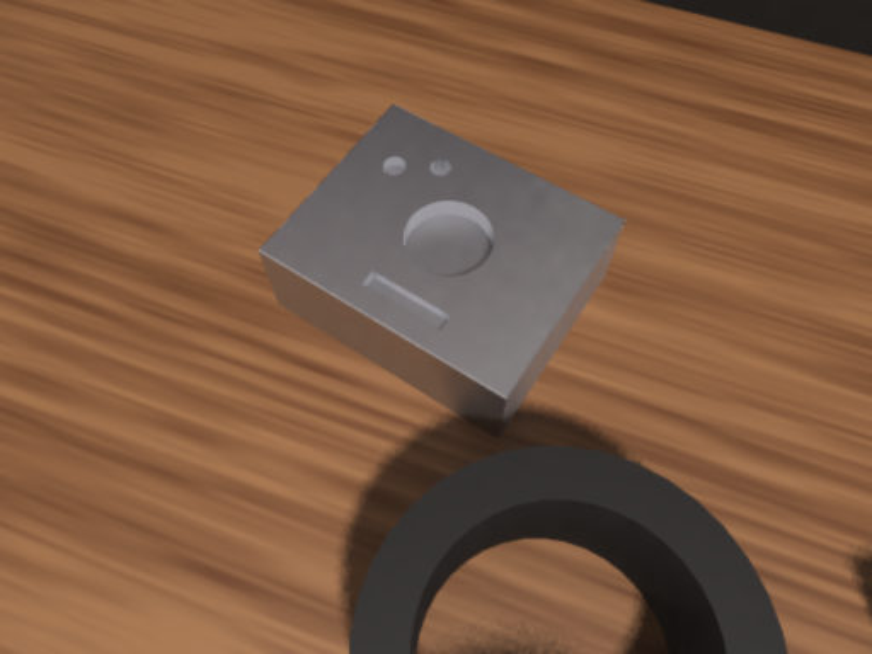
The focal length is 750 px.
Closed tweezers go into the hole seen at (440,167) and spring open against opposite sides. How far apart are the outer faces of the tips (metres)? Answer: 0.007
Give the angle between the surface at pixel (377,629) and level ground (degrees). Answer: 0
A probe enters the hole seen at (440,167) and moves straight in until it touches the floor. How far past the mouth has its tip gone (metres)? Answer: 0.006
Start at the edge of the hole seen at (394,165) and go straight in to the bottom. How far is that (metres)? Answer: 0.004
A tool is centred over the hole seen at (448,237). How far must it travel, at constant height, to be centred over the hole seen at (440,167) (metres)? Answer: 0.030
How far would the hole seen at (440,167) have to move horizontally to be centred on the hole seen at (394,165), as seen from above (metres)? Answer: 0.016
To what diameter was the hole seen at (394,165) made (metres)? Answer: 0.008
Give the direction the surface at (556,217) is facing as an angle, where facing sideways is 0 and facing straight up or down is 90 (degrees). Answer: 90
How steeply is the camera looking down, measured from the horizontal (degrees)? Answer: 62
